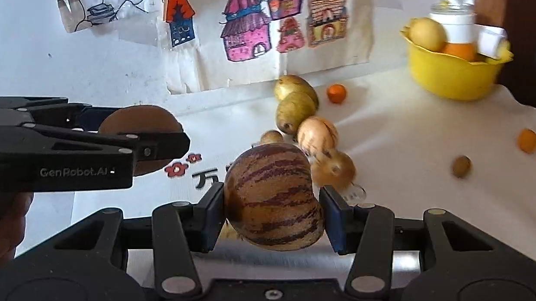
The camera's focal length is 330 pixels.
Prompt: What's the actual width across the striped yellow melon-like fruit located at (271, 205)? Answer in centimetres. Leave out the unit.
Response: 3.5

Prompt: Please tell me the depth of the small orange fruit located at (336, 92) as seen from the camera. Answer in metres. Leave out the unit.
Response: 0.515

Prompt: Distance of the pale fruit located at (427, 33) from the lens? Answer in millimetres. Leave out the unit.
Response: 455

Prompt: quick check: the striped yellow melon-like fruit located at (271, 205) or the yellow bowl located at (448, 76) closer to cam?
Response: striped yellow melon-like fruit

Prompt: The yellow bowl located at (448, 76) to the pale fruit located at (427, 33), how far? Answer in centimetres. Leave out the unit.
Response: 7.7

